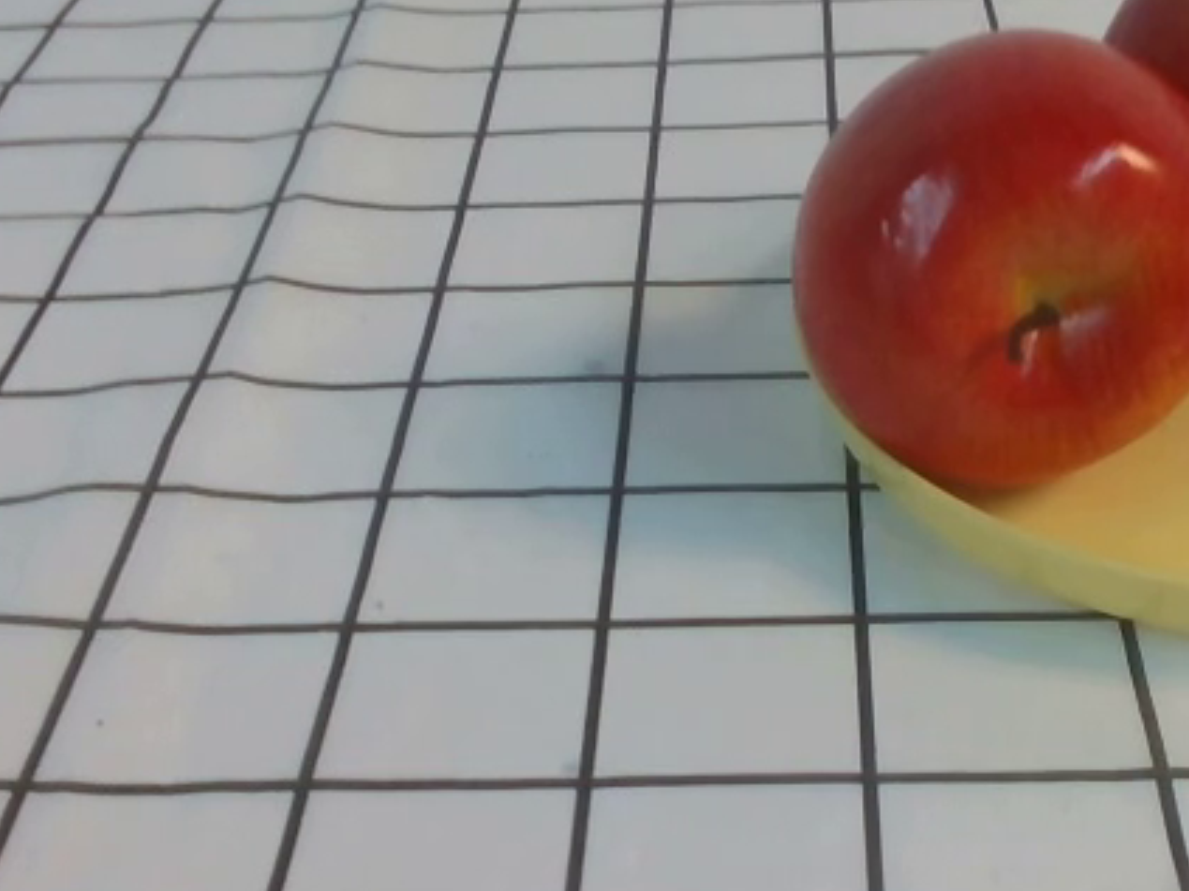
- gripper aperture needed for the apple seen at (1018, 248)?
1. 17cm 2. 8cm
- 2. 8cm
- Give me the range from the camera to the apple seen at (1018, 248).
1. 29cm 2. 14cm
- 1. 29cm
